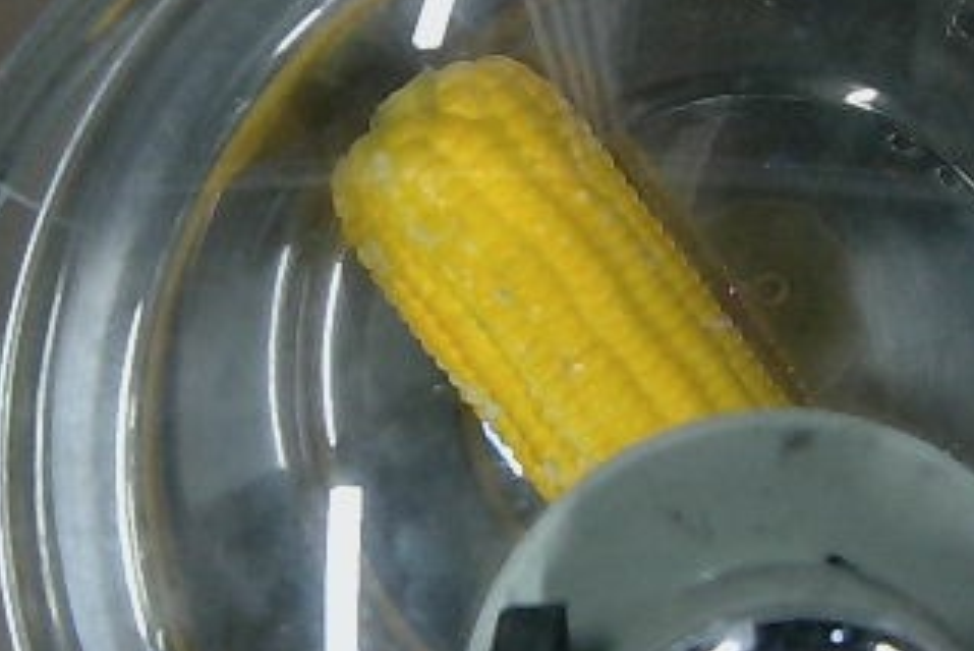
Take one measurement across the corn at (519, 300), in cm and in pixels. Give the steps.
True size ≈ 4.7 cm
Edge pixels: (436, 363), (642, 209)
Apparent size = √((642 - 436)² + (363 - 209)²) = 257 px
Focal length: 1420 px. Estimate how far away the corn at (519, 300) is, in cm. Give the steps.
Distance from the camera = focal length · true size / apparent size = 1420 · 4.7 / 257 = 26.0 cm
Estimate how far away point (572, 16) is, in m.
0.251
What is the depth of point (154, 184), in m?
0.218
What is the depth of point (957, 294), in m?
0.284
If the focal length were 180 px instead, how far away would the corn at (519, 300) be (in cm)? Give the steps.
Distance from the camera = focal length · true size / apparent size = 180 · 4.7 / 257 = 3.3 cm
